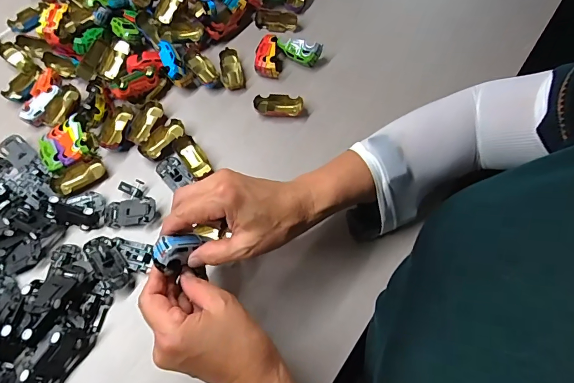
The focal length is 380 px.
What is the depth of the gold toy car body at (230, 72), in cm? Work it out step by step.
Edge pixels: (227, 47), (236, 91)
Actual span ~ 6.5 cm
Span in the image = sqrt((236 - 227)**2 + (91 - 47)**2) = 45 px
Depth = focal length * actual span / span in the image = 380 * 6.5 / 45 = 54.9 cm
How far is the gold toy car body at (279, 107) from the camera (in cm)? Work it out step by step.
Edge pixels: (253, 105), (304, 106)
Actual span ~ 7.0 cm
Span in the image = sqrt((304 - 253)**2 + (106 - 105)**2) = 51 px
Depth = focal length * actual span / span in the image = 380 * 7.0 / 51 = 52.2 cm
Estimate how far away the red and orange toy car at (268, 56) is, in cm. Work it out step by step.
Edge pixels: (268, 33), (268, 78)
Actual span ~ 6.5 cm
Span in the image = 78 - 33 = 45 px
Depth = focal length * actual span / span in the image = 380 * 6.5 / 45 = 54.9 cm
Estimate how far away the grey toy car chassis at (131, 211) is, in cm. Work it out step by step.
Edge pixels: (104, 219), (159, 213)
Actual span ~ 6.5 cm
Span in the image = sqrt((159 - 104)**2 + (219 - 213)**2) = 55 px
Depth = focal length * actual span / span in the image = 380 * 6.5 / 55 = 44.9 cm
